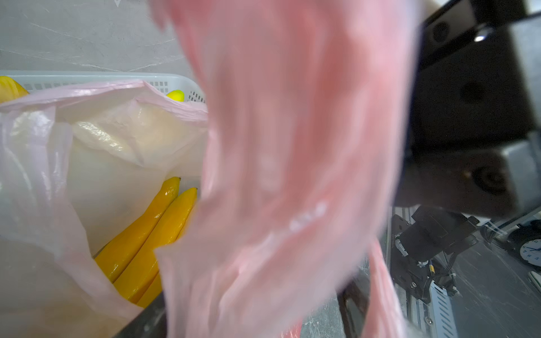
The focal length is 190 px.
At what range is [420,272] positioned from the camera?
0.39 meters

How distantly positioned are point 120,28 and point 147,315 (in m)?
0.60

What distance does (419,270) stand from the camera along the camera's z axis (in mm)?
393

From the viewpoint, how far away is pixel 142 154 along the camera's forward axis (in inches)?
7.08

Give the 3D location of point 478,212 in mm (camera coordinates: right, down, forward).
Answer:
(66, 15, 59)

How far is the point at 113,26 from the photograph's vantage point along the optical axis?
0.43m

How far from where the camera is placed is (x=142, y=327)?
56 mm

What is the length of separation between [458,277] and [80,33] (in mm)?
951

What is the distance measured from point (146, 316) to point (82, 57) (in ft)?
1.89

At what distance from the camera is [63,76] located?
31.8 cm

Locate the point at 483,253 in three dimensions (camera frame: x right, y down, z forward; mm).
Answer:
(585, 238, 517)

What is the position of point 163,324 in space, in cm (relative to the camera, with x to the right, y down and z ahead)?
(-3.3, 4.8, 5.9)

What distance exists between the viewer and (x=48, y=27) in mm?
355

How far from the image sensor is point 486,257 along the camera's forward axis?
50.6 centimetres

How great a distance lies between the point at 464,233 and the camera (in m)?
0.33
